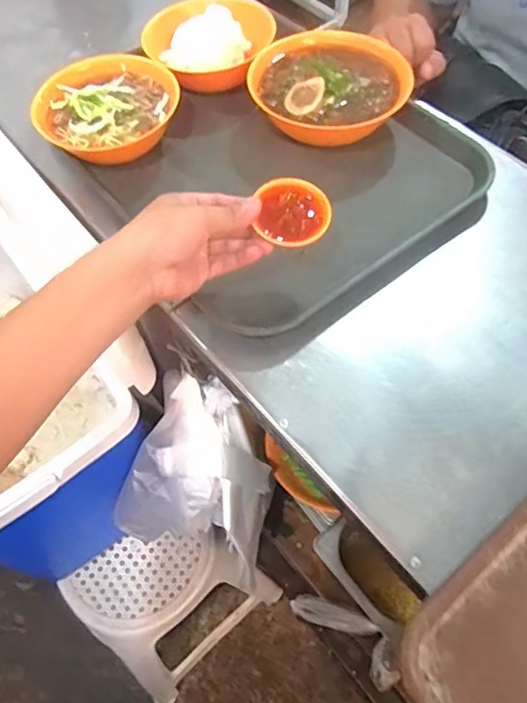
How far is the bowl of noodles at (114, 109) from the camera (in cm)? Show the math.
Edges: (29, 109), (177, 109)
Physical size ≈ 16.9 cm
Size in the image = 177 - 29 = 148 px
Focal length ≈ 560 px
Distance = focal length · physical size / size in the image = 560 · 16.9 / 148 = 63.9 cm
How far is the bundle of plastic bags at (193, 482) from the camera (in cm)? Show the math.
Edges: (211, 380), (149, 542)
Physical size ≈ 22.2 cm
Size in the image = √((211 - 149)² + (542 - 380)²) = 173 px
Distance = focal length · physical size / size in the image = 560 · 22.2 / 173 = 71.9 cm
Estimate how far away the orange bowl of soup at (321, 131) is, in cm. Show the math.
Edges: (247, 87), (413, 87)
Physical size ≈ 18.7 cm
Size in the image = 413 - 247 = 166 px
Distance = focal length · physical size / size in the image = 560 · 18.7 / 166 = 63.1 cm
